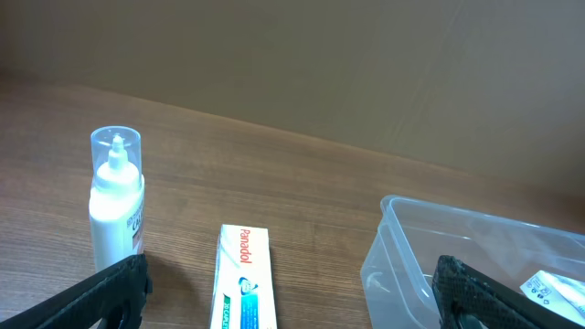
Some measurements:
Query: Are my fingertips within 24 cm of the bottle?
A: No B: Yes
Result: B
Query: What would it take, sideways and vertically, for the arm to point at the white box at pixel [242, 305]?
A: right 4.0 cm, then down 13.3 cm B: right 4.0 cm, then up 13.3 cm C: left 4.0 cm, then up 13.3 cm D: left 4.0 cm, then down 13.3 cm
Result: D
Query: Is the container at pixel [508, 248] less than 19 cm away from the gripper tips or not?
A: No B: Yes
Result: A
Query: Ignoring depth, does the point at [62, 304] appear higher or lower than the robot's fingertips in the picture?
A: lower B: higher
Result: A
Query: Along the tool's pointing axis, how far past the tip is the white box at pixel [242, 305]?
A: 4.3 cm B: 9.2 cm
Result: B
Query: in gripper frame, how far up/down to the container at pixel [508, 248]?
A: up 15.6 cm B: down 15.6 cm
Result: B
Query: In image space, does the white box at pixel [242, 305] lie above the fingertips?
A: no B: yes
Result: A
